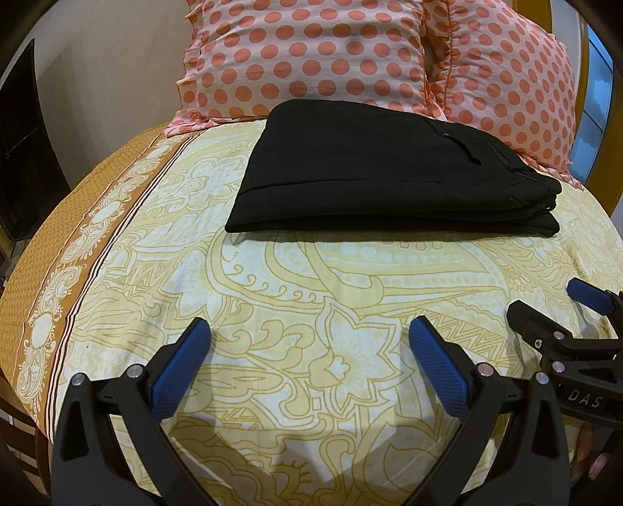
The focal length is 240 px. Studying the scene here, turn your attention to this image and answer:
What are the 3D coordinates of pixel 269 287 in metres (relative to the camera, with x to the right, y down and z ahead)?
(-0.023, 0.018, 0.132)

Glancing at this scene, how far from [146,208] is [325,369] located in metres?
0.215

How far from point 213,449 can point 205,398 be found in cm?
2.6

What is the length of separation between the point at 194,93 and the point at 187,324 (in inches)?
18.62

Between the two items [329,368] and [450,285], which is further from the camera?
[450,285]

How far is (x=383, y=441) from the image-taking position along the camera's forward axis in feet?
0.254

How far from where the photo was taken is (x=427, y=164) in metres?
0.186

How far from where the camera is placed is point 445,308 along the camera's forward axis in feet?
0.396

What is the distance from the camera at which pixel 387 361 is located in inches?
4.07

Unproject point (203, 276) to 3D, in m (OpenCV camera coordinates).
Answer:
(-0.066, 0.013, 0.137)

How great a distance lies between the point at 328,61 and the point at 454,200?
0.312 m

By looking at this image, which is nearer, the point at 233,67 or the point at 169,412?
the point at 169,412

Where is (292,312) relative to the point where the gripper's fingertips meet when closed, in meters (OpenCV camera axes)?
(-0.009, -0.005, -0.009)

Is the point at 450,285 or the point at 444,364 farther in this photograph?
the point at 450,285

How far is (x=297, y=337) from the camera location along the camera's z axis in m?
0.113

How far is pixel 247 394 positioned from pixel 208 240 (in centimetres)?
10.6

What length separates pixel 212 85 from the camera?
30.9 cm

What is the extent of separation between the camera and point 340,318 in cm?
12.0

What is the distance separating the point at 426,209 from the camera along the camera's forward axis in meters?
0.141

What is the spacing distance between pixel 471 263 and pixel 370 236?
0.077 metres

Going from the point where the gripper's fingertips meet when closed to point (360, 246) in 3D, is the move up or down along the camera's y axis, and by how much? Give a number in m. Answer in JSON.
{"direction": "up", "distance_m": 0.040}

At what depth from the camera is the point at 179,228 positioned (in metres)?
0.169

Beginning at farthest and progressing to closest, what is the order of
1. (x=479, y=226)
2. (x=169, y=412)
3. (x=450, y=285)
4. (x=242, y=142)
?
(x=242, y=142)
(x=479, y=226)
(x=450, y=285)
(x=169, y=412)

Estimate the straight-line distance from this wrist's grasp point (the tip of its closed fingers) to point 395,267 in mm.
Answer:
59

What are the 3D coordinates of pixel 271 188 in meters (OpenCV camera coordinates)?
(-0.025, -0.043, 0.150)

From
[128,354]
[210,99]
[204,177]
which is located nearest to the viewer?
[128,354]

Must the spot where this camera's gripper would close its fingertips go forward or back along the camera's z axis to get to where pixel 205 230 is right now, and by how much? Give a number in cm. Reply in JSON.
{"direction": "forward", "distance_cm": 3.6}
